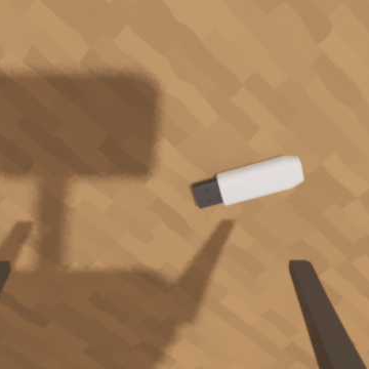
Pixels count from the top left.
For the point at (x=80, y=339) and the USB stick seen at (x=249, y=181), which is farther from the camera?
point at (x=80, y=339)
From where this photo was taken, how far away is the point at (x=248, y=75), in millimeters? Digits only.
195
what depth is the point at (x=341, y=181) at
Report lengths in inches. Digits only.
8.7
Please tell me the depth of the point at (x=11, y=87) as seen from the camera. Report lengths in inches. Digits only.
7.6
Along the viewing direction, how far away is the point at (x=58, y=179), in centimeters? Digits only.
21.5
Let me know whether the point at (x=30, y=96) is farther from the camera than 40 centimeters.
No.
